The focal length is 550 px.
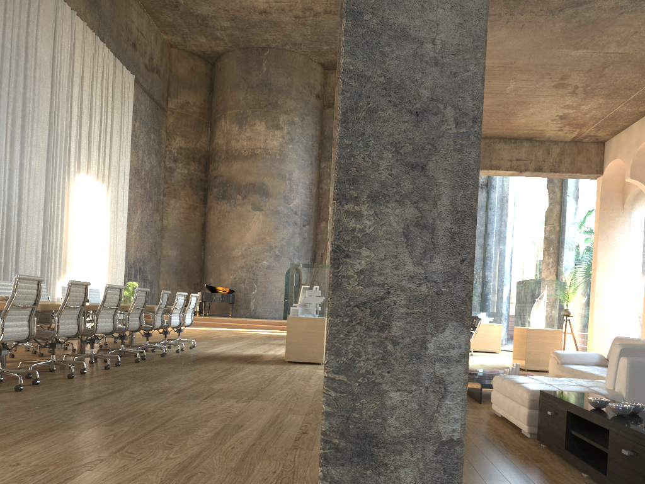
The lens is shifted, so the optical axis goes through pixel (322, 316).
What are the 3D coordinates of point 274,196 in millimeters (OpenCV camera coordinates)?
(-2006, -5018, 23047)

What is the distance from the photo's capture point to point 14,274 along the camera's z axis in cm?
1320

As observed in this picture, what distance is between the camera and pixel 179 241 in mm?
23834

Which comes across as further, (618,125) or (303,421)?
(618,125)

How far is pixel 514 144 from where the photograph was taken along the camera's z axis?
9229 millimetres

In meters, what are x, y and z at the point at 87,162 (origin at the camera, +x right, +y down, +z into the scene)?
(-6.94, -4.56, 16.34)

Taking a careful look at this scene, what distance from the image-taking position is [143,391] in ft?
17.1

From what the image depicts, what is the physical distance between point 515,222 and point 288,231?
20836 mm

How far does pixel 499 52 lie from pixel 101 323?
561 centimetres

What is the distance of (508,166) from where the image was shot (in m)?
9.24

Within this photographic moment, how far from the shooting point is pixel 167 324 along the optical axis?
970 cm

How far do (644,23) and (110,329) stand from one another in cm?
676

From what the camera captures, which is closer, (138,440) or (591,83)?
(138,440)

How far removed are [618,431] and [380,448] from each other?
1638 millimetres

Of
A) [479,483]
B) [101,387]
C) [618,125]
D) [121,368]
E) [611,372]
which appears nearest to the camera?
[479,483]

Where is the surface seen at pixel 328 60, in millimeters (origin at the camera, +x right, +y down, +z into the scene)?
(257, -11019, 23772)

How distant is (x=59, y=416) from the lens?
3.91 meters

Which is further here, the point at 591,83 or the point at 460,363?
the point at 591,83

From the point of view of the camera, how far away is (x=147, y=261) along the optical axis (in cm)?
2203

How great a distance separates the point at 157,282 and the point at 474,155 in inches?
899

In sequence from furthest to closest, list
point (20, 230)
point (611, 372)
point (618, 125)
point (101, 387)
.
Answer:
point (20, 230), point (618, 125), point (101, 387), point (611, 372)

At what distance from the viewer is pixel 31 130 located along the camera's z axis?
13558 mm

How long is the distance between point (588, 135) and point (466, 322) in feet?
28.1
